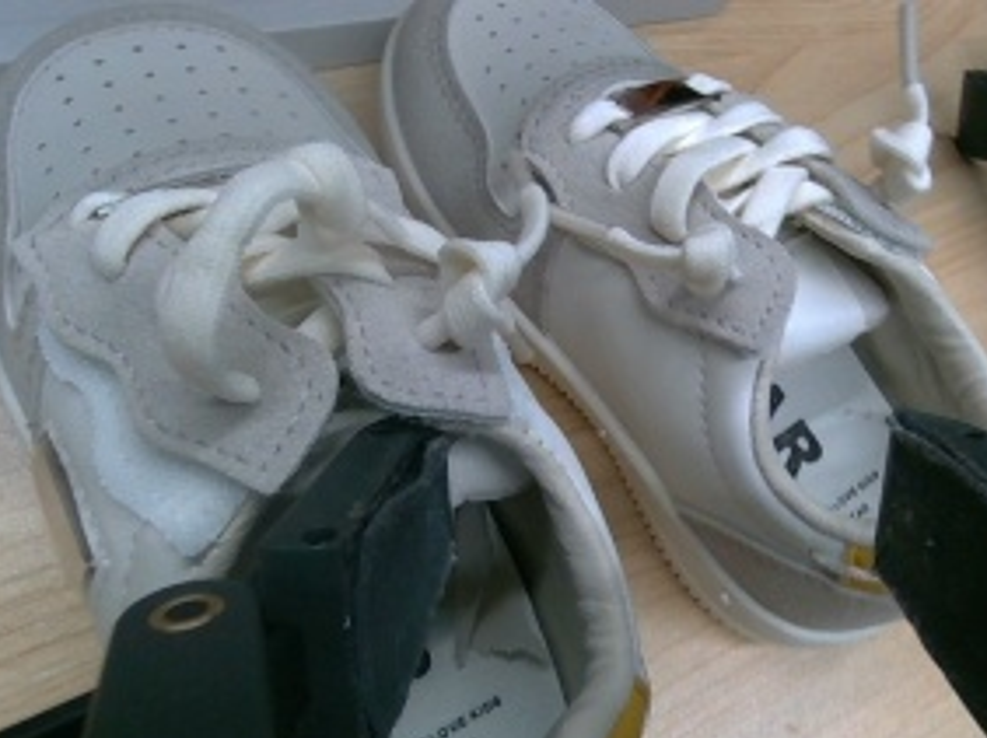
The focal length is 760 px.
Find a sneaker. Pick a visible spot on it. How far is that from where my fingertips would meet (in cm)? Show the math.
Where the fingertips would meet: pixel (656, 470), depth ≈ 11.4 cm
Sneaker: pixel (736, 320), depth ≈ 11.6 cm
Ahead = object depth − fingertip depth = 11.6 − 11.4 = 0.2 cm
Right of the fingertips ≈ 1.3 cm
Down from the fingertips ≈ -2.3 cm
Straight-line distance = √(ahead² + right² + down²) = √(0.2² + 1.3² + (-2.3)²) = 2.6 cm
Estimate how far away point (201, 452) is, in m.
0.081
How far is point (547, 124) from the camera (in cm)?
13.3
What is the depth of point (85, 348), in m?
0.085
